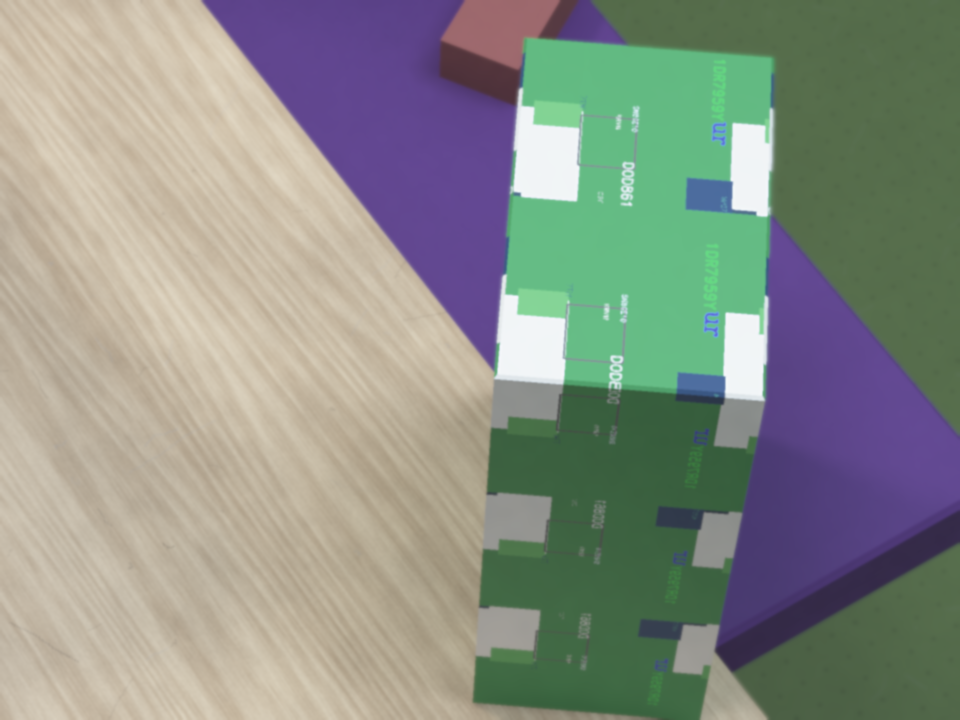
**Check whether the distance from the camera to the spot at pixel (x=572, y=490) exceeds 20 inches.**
Yes.

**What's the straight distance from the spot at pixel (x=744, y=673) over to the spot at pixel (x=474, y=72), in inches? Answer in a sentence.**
Between the spot at pixel (x=744, y=673) and the spot at pixel (x=474, y=72), the distance is 34 inches.

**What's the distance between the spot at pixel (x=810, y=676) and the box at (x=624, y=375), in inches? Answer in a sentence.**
Measured in 3D, the distance from the spot at pixel (x=810, y=676) to the box at (x=624, y=375) is 43 inches.

